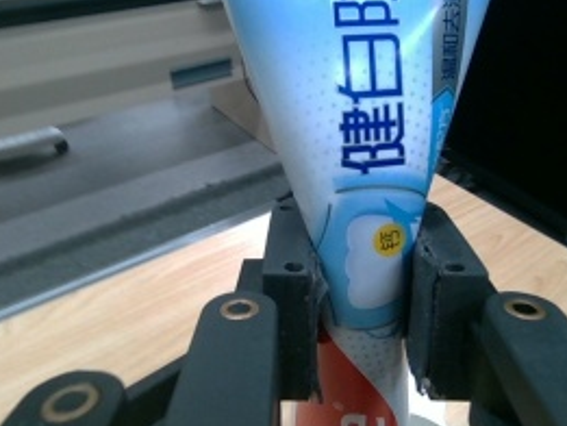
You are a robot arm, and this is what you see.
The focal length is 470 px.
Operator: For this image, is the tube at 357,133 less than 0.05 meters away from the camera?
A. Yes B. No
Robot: B
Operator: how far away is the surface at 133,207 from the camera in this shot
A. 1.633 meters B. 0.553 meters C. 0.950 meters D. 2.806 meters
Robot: A
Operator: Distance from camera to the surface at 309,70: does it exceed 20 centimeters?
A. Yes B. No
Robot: B
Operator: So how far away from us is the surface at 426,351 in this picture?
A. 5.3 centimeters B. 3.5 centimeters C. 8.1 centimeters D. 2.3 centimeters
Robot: C
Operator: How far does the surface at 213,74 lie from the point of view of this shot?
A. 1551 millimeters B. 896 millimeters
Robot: A
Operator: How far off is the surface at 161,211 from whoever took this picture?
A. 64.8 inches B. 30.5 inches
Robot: A
